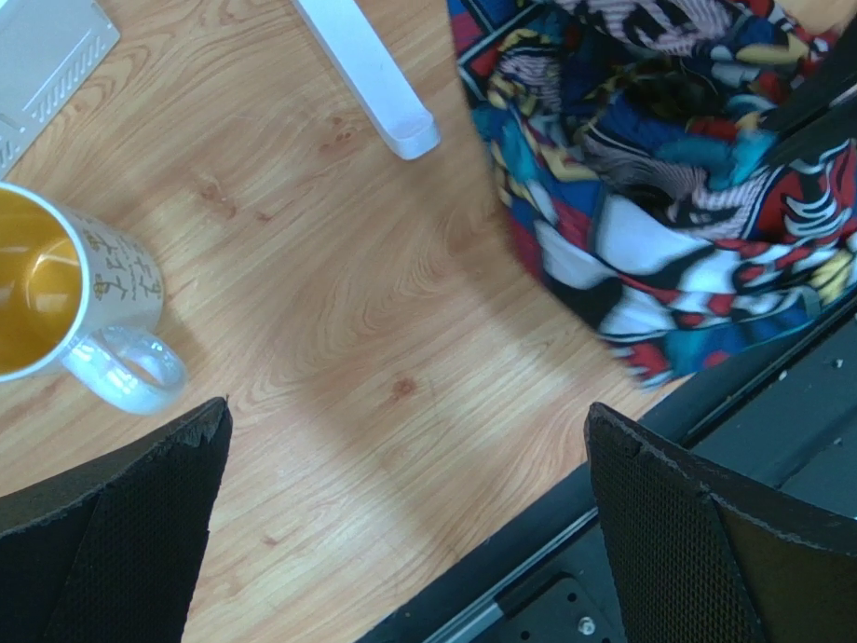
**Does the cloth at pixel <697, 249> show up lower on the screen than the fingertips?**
No

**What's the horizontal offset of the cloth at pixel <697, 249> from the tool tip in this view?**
Right: 124 mm

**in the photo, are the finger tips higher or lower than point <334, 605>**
Higher

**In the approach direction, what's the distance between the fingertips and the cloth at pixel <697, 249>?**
About 117 mm

